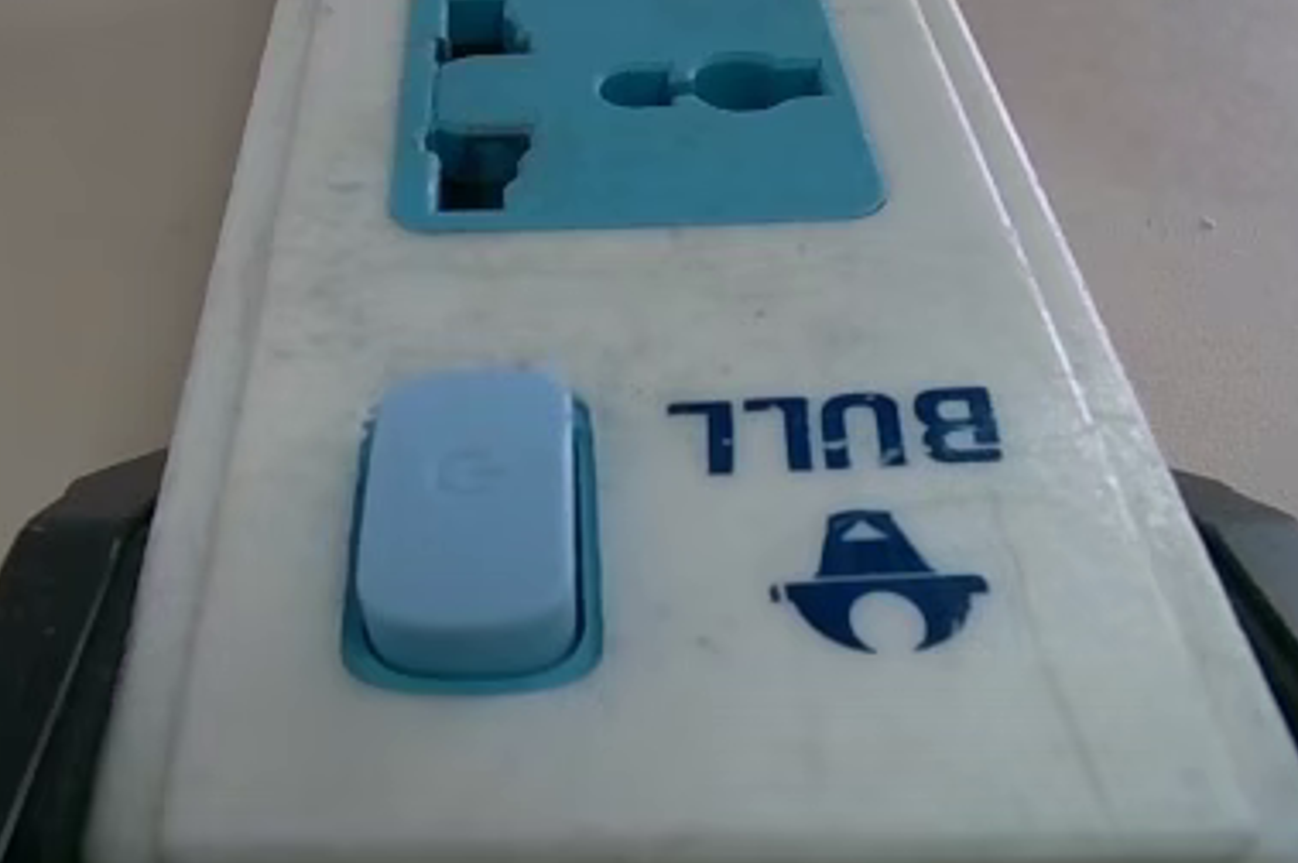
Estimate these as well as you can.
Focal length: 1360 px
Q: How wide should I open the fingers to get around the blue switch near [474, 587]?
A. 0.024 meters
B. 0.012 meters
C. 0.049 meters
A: B
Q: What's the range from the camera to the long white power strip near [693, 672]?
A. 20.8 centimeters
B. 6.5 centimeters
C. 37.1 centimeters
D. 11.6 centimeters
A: B
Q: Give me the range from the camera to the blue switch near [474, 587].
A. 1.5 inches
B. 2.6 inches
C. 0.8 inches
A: B
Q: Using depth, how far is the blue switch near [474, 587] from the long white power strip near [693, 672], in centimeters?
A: 1.1 centimeters
